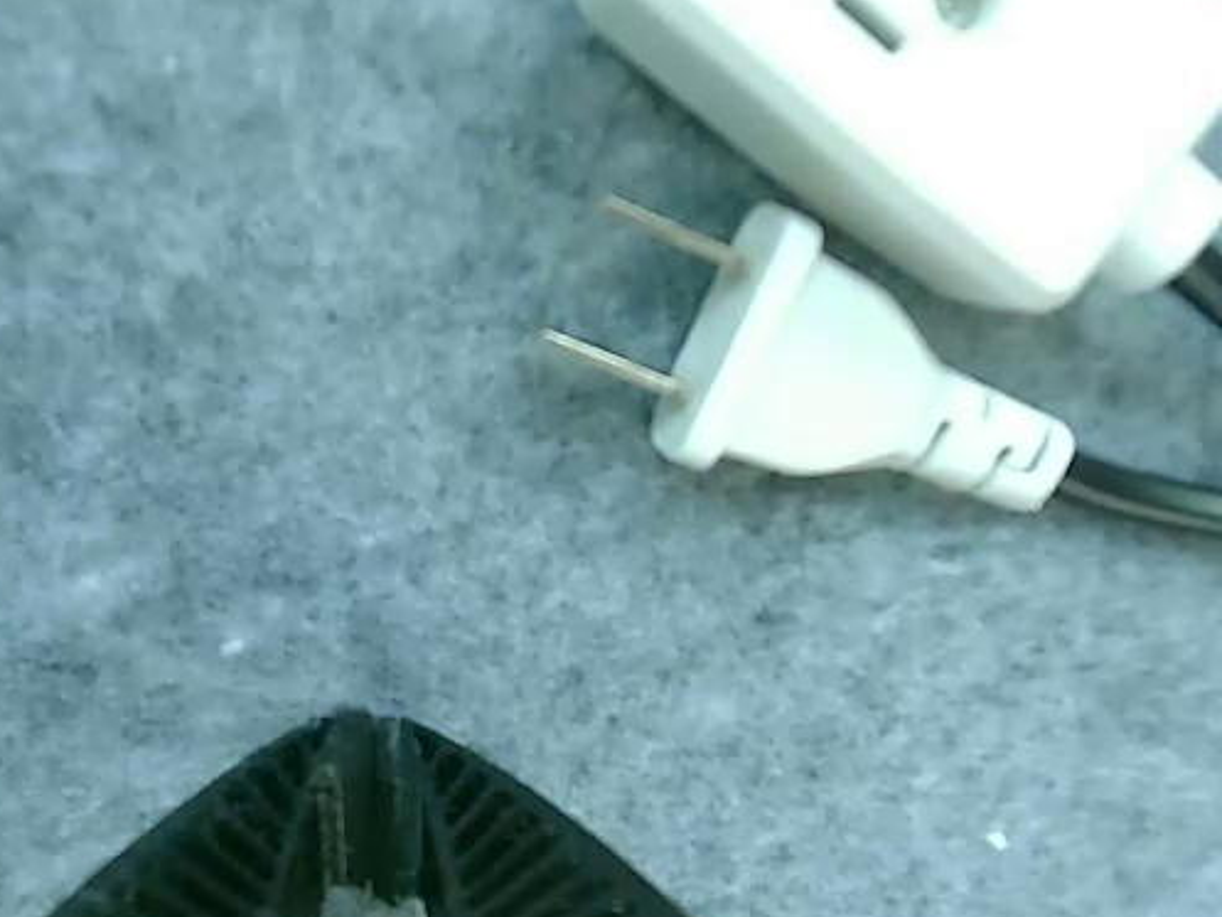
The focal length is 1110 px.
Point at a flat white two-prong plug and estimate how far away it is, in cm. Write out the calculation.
Location: (807, 382)
Opposite edges: (739, 461), (880, 287)
Size in pixels = √((880 - 739)² + (461 - 287)²) = 224 px
Real size ≈ 2.0 cm
Depth = focal length · real size / size in pixels = 1110 · 2.0 / 224 = 9.9 cm
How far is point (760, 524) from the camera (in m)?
0.116
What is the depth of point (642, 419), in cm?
11.3
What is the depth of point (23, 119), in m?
0.103
